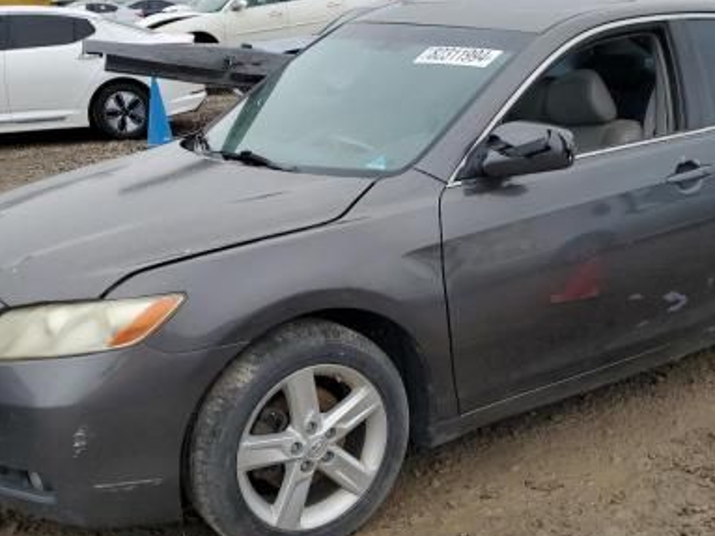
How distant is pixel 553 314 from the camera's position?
344cm

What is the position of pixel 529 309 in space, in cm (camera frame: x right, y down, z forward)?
(56, 13, 338)

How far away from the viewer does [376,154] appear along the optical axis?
3.49 m

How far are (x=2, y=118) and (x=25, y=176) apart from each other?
170 cm

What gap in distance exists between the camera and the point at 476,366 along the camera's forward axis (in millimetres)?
3324

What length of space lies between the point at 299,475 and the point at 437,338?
0.60 meters

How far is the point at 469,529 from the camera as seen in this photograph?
331 cm

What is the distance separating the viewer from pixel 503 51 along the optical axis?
3.63 meters

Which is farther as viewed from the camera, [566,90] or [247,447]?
[566,90]

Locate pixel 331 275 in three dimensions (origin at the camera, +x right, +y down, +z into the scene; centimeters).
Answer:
(-8, 2, 300)

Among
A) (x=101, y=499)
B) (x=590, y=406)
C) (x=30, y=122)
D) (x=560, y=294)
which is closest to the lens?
(x=101, y=499)

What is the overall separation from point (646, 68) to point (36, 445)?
2.61 meters

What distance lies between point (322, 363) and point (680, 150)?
168cm

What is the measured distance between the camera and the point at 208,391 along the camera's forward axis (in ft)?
9.41

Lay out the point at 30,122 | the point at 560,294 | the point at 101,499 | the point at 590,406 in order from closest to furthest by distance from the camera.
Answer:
1. the point at 101,499
2. the point at 560,294
3. the point at 590,406
4. the point at 30,122

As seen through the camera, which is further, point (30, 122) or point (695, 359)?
point (30, 122)

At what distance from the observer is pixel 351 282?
9.94ft

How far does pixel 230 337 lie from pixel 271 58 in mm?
2810

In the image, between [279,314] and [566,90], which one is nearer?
[279,314]

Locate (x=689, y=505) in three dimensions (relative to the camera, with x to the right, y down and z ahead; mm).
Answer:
(1099, 784, 3403)

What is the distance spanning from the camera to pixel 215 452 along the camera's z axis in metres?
2.87

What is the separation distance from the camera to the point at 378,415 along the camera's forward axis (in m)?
3.17

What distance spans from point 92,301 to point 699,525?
6.58 ft
